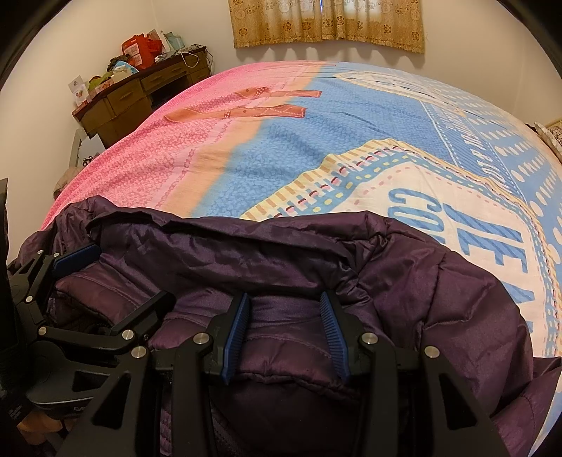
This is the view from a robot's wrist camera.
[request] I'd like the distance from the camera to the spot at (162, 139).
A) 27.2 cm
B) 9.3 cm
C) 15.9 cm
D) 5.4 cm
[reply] A) 27.2 cm
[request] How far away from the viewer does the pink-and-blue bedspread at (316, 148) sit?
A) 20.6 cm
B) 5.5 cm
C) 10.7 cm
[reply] A) 20.6 cm
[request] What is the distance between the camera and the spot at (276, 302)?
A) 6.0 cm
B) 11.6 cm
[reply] B) 11.6 cm
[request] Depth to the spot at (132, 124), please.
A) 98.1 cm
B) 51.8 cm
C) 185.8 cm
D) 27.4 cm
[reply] A) 98.1 cm
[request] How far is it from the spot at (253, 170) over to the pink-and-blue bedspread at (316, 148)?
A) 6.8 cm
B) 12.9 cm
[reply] A) 6.8 cm
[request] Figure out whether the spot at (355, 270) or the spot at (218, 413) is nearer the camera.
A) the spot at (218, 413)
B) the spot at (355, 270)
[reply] A) the spot at (218, 413)
